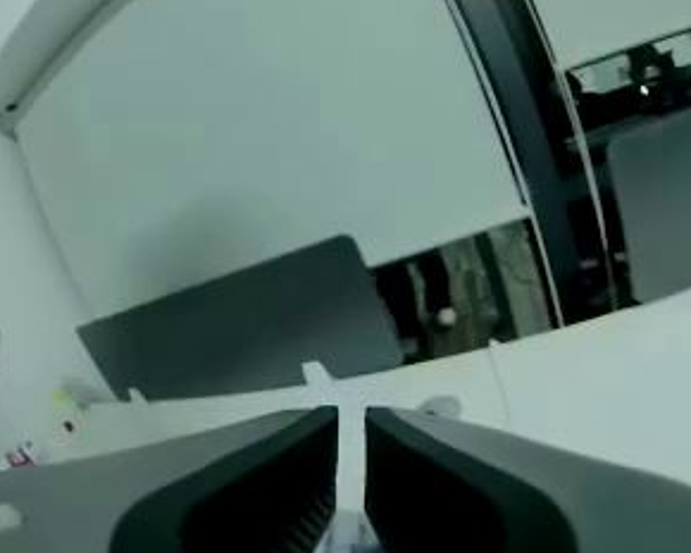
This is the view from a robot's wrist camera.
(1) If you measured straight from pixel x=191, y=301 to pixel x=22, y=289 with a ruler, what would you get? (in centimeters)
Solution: ~71.7 centimeters.
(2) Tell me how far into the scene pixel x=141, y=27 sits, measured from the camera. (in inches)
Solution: ~25.0 inches.
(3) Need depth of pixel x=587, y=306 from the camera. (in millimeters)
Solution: ~669 millimeters.
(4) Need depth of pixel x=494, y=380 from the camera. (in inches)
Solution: ~18.3 inches.
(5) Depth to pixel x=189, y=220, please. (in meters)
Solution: ~0.785 meters.
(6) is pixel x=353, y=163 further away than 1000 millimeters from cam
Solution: No.
